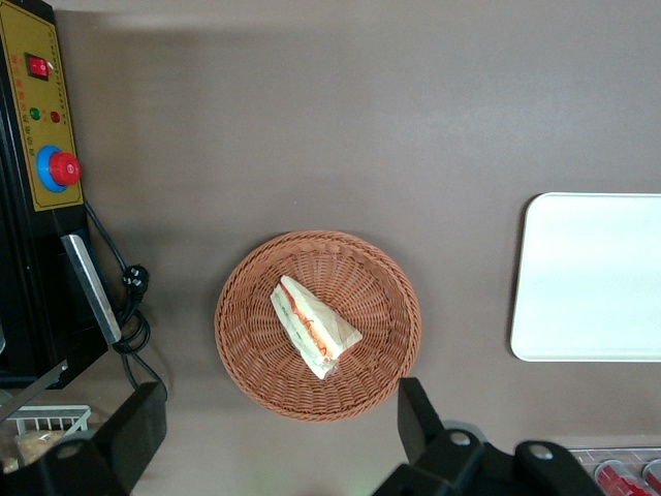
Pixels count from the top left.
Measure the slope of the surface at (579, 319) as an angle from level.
~1 deg

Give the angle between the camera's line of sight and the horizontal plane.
~78 deg

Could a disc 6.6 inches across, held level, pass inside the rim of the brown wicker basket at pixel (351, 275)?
yep

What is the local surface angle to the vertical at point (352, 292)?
~88 deg

